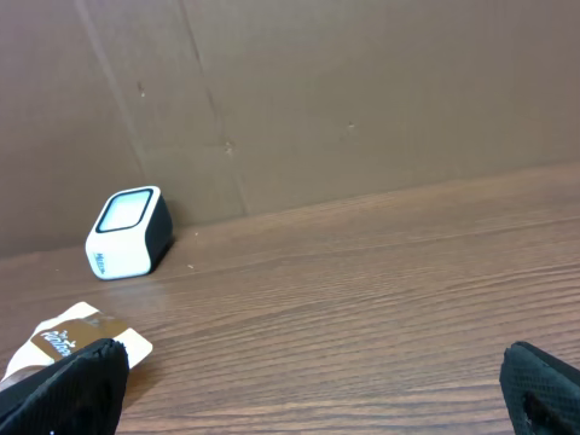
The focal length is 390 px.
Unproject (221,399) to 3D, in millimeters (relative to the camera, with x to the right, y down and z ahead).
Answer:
(-56, 150, 327)

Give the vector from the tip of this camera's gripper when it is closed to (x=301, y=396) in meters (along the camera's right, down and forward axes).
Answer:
(0.003, 0.107, 0.214)

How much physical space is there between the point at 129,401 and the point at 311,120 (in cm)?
42.1

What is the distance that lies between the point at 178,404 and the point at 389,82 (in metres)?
0.471

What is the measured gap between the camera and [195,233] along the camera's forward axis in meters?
0.645

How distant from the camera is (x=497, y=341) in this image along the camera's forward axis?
1.008ft

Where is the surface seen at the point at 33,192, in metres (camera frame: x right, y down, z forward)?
(-0.437, -0.042, 0.695)

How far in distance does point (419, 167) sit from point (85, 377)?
58.0 cm

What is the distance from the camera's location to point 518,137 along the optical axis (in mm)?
559

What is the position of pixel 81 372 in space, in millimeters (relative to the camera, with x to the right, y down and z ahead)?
(-41, 31, 81)

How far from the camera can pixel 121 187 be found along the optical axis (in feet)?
2.201

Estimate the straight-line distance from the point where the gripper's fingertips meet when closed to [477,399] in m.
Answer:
0.234

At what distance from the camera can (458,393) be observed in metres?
0.275

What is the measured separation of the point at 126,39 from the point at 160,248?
299 mm

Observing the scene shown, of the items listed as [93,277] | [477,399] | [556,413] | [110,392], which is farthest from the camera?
[93,277]

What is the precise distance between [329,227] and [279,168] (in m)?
0.136

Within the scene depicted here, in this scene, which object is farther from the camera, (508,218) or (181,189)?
(181,189)

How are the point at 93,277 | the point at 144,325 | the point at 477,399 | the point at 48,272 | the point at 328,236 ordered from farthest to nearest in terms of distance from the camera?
1. the point at 48,272
2. the point at 93,277
3. the point at 328,236
4. the point at 144,325
5. the point at 477,399

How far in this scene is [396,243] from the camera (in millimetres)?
474

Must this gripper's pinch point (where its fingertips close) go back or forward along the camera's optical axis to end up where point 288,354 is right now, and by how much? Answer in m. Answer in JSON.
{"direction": "forward", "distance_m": 0.258}

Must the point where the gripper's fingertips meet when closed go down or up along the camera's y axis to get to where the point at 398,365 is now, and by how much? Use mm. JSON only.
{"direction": "down", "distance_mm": 85}

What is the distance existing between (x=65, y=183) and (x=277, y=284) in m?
0.444

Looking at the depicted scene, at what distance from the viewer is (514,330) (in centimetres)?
31.1

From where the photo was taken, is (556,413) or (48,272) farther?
(48,272)

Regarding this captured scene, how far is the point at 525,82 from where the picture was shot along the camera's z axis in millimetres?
526

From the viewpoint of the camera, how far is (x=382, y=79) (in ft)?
1.792

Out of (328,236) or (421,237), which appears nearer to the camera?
(421,237)
